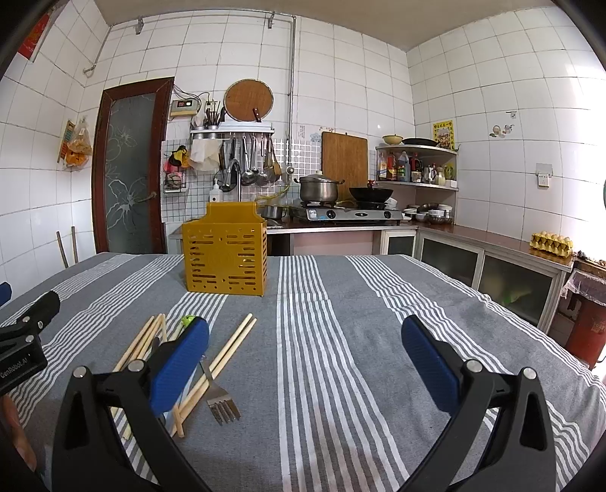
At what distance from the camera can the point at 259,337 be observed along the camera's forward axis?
27.9 cm

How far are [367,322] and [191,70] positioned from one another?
1.950 metres

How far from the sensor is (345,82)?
1.646 m

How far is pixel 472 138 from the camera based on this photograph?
1387mm

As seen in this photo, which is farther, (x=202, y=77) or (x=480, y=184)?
(x=480, y=184)

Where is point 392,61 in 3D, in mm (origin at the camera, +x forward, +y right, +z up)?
(1736, 928, 1967)

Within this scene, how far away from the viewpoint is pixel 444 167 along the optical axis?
1.675 m

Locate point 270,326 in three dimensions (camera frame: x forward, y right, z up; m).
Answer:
(0.308, -0.046, -0.107)

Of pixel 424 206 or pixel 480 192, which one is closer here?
pixel 480 192

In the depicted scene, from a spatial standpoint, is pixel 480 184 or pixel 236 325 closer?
pixel 236 325

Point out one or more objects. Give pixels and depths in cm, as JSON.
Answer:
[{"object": "kitchen counter", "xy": [474, 237], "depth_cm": 112.0}, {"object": "fork", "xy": [222, 403], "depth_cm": 16.7}]

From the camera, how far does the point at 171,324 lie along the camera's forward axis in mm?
287

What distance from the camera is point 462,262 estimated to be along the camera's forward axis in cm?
115.6

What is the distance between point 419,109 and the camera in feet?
6.118

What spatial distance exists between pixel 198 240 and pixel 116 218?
154.5 cm

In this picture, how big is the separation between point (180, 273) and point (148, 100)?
1614 millimetres

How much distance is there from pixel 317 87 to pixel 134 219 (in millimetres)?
1762

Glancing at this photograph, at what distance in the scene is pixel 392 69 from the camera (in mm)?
1760
